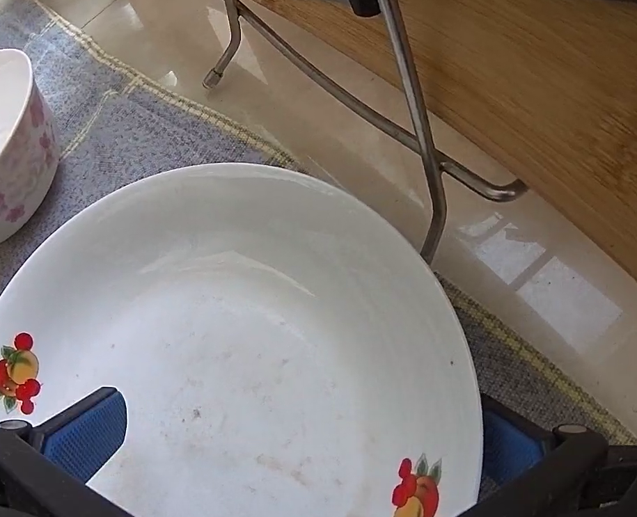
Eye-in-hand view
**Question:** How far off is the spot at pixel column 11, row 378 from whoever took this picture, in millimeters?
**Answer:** Approximately 175 millimeters.

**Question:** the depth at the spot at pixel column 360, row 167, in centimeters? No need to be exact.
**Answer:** Approximately 20 centimeters.

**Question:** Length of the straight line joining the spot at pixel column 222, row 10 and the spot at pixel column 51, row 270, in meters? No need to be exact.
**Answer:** roughly 0.19 meters

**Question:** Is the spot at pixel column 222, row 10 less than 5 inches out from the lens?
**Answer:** no

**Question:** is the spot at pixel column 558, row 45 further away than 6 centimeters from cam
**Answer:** yes

